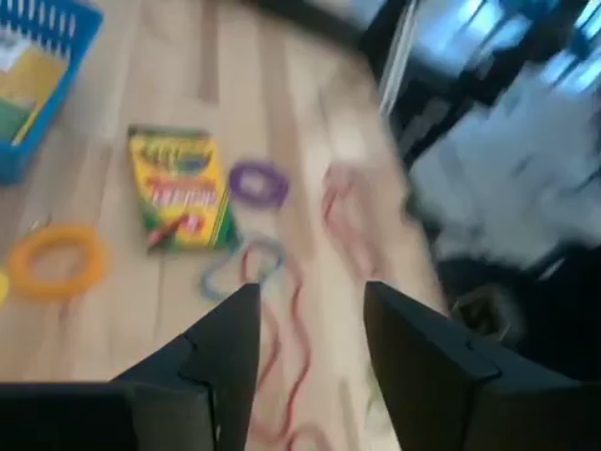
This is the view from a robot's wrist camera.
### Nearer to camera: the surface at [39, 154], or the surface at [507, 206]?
The surface at [39, 154], it seems.

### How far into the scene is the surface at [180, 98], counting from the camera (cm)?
Around 37.8 centimetres.

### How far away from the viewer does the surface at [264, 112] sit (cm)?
Close to 43.1 centimetres.

